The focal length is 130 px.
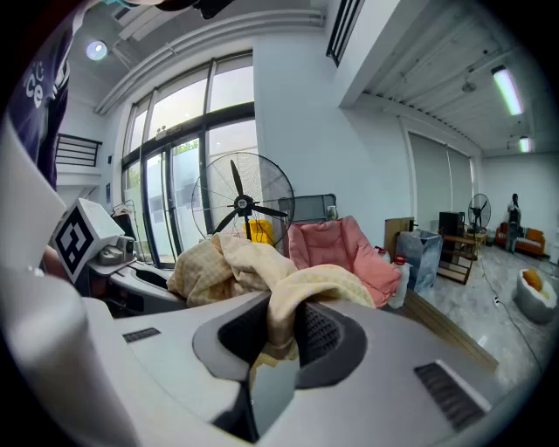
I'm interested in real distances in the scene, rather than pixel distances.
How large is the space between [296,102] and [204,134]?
5.339 ft

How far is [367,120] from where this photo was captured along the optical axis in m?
1.527

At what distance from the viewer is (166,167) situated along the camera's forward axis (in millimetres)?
1979

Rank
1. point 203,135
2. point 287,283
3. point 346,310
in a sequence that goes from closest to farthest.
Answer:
point 346,310 < point 287,283 < point 203,135

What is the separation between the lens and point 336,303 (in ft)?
0.281

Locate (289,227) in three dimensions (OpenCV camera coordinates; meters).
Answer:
(0.068, 0.017, 1.075)

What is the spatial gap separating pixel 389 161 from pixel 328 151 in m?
1.043

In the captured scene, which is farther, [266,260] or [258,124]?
[258,124]

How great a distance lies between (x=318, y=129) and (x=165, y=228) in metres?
3.211

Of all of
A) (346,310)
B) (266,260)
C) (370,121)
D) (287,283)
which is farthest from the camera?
(370,121)

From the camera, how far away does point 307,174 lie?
1.673 meters

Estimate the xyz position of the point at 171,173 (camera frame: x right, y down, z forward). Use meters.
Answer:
(-2.096, -0.998, 2.014)

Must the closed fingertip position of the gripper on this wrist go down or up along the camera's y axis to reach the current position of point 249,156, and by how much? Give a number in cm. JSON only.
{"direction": "up", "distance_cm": 60.0}

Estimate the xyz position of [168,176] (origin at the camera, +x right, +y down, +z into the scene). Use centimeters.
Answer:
(-218.0, -93.9, 201.4)

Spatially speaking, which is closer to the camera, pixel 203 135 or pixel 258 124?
pixel 258 124

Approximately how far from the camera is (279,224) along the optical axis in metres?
1.661

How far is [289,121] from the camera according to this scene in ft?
5.130

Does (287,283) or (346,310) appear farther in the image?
(287,283)

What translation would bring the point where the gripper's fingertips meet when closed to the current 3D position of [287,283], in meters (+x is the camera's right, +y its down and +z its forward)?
(0.012, -0.006, -0.004)

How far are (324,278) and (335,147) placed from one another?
2.009m

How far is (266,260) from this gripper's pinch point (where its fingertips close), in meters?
0.027

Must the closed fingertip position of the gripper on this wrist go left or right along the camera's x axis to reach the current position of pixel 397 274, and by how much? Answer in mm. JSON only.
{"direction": "right", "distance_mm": 731}

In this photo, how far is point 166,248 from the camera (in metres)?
2.226

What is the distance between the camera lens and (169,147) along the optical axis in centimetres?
191.2

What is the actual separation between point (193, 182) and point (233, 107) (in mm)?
1479

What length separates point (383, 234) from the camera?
179.0 cm

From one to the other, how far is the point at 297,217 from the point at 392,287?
3.756 ft
